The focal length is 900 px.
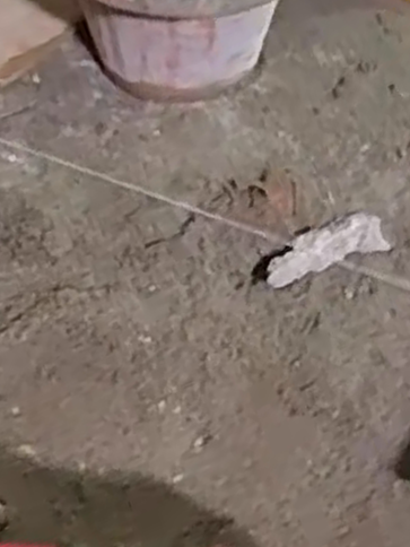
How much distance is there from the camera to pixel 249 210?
720 mm

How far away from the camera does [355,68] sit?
2.911ft

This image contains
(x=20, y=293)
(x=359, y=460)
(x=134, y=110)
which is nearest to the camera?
(x=359, y=460)

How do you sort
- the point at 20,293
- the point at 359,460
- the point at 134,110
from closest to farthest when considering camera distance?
the point at 359,460 → the point at 20,293 → the point at 134,110

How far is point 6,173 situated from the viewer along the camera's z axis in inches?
28.89

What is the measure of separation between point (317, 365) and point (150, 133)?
0.986 feet

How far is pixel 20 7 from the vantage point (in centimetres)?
89.4

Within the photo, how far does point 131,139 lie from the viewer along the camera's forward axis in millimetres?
818

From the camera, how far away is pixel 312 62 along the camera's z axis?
0.89 metres

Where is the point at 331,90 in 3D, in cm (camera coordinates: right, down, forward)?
(12.3, -17.8, 85.6)

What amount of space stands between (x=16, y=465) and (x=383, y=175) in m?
0.39

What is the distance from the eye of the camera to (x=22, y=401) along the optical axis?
0.64m

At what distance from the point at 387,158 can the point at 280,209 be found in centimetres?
12.5

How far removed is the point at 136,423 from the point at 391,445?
0.17 meters

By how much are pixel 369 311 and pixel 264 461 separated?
14.2 cm

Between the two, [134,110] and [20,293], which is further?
[134,110]

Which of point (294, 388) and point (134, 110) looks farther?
point (134, 110)

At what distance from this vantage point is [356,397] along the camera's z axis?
621 millimetres

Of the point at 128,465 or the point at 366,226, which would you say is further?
the point at 366,226

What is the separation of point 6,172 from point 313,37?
1.189 feet

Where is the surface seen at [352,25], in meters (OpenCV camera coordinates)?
(0.156, -0.263, 0.923)

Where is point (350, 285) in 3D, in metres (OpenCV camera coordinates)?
(0.114, 0.009, 0.696)

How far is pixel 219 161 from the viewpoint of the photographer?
81.9 centimetres
